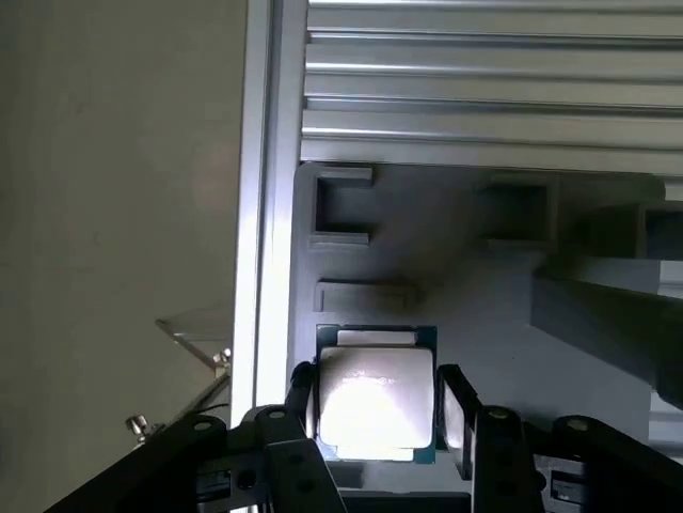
Pixel column 657, row 377 is at a depth of 125 millimeters.
Looking through the camera, pixel column 118, row 448 is about 1082 millimeters away.
Seen from the camera, pixel column 569, row 175 lies at a depth of 242 millimeters.
Of pixel column 456, row 289 and pixel column 189, row 217, the one farther from the camera is pixel column 189, row 217.
From where the picture was taken, pixel column 375, row 259 is about 246 millimeters away.
By my estimate, pixel column 231, row 416 is 260 millimeters from the camera.
The 3D distance between pixel column 189, row 217 and pixel column 118, row 448 comes to 628 millimeters.
